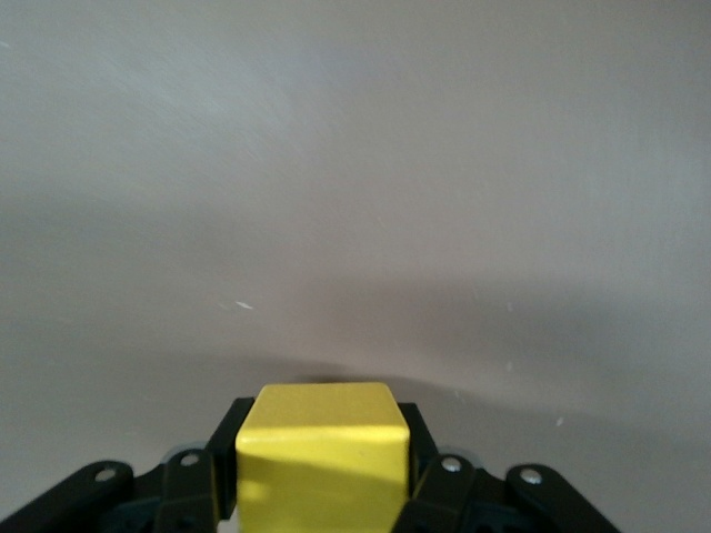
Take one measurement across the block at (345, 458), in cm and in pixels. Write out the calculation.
Real size ≈ 4.9 cm
Edges: (237, 458), (408, 458)
Apparent size = 408 − 237 = 171 px
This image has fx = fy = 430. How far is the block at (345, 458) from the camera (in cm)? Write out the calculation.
Distance from the camera = focal length × real size / apparent size = 430 × 4.9 / 171 = 12.3 cm
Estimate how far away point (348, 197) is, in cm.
17.9
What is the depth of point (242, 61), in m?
0.17
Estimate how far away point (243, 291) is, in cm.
18.8
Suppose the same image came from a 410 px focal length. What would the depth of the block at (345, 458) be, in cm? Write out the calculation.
Distance from the camera = focal length × real size / apparent size = 410 × 4.9 / 171 = 11.7 cm
